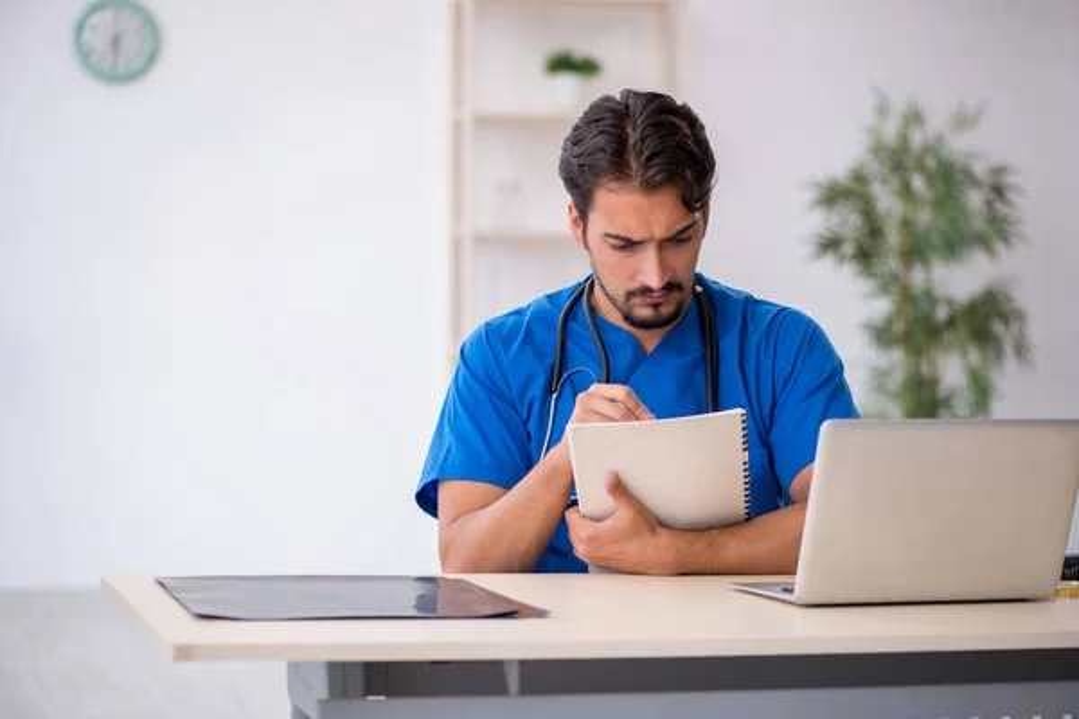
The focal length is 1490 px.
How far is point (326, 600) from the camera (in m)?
1.50
